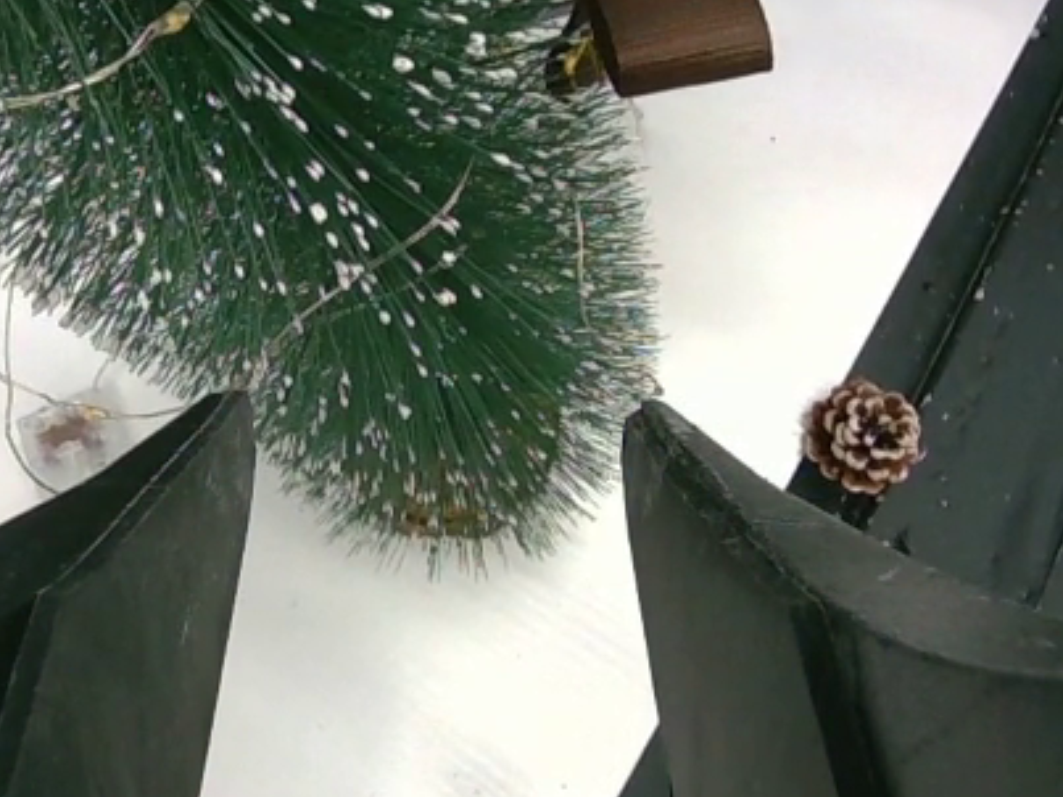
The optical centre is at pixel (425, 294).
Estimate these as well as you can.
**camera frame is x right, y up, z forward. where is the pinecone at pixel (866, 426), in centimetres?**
[16.1, -4.8, 37.5]

